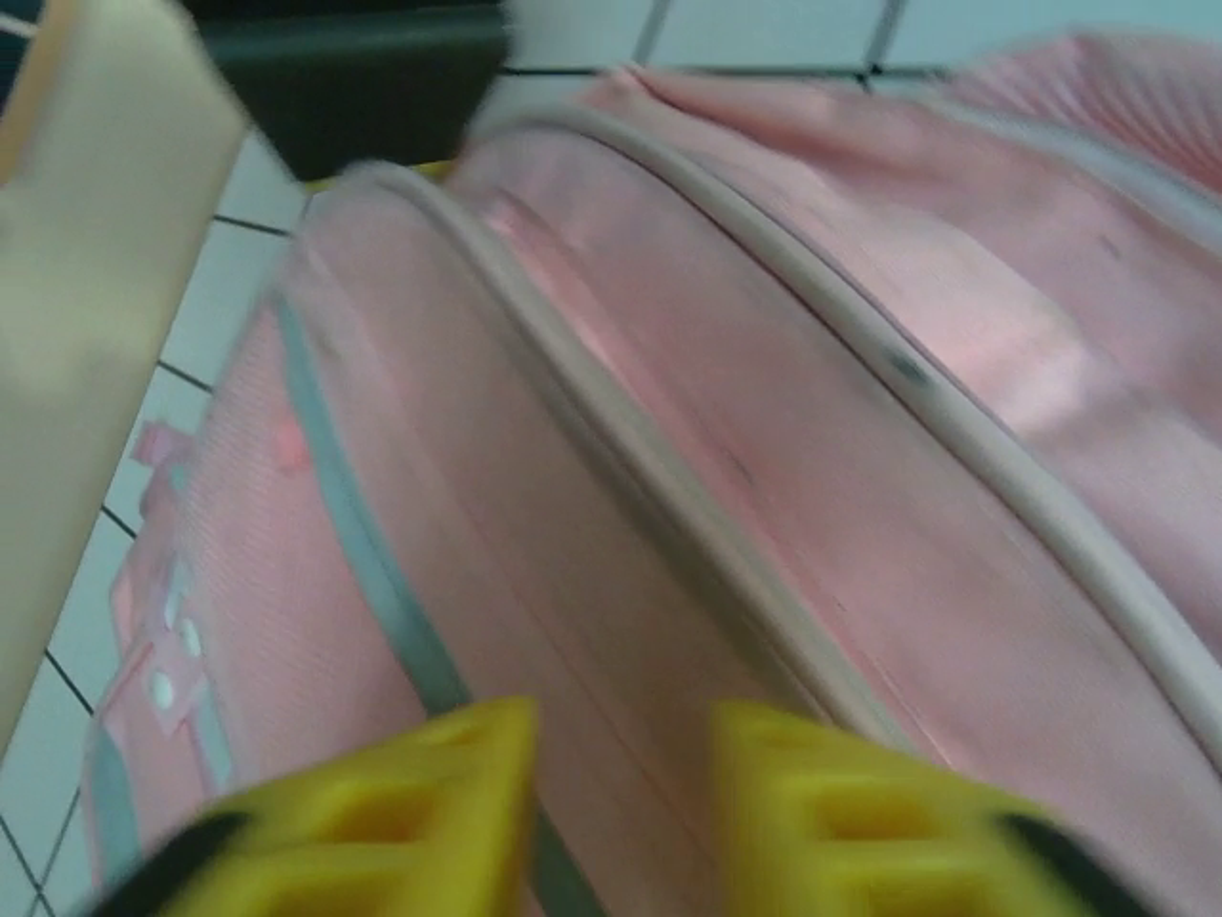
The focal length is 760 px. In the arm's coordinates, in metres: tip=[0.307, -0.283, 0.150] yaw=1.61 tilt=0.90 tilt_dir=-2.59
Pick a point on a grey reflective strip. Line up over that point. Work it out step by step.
Grey reflective strip: pixel (354, 533)
Spot straight below the gripper: (651, 734)
Gap right in the image: about -0.063 m
Gap up in the image: about 0.033 m
Image right, in the arm's axes = (cos(yaw), sin(yaw)) = (cos(1.61), sin(1.61)) = (-0.039, 0.999)
Image up, in the arm's axes = (-sin(yaw), cos(yaw)) = (-0.999, -0.039)
Move = gap right * image right + gap up * image up = -0.063 * (-0.039, 0.999) + 0.033 * (-0.999, -0.039) = (-0.031, -0.064) m
Target = tip + move = (0.307, -0.283) + (-0.031, -0.064) = (0.276, -0.347) m
Distance to move = sqrt((-0.031)^2 + (-0.064)^2) = 0.071 m
Already lined up (within 0.02 m)? 0.071 >= 0.02, so no
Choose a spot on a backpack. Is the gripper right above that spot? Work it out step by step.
Backpack: pixel (799, 396)
Spot straight below the gripper: (651, 734)
Gap right in the image: about 0.020 m
Gap up in the image: about 0.048 m
Image right, in the arm's axes = (cos(yaw), sin(yaw)) = (cos(1.61), sin(1.61)) = (-0.039, 0.999)
Image up, in the arm's axes = (-sin(yaw), cos(yaw)) = (-0.999, -0.039)
Move = gap right * image right + gap up * image up = 0.020 * (-0.039, 0.999) + 0.048 * (-0.999, -0.039) = (-0.049, 0.018) m
Target = tip + move = (0.307, -0.283) + (-0.049, 0.018) = (0.258, -0.265) m
Distance to move = sqrt((-0.049)^2 + 0.018^2) = 0.052 m
Lined up (within 0.02 m)? 0.052 >= 0.02, so no
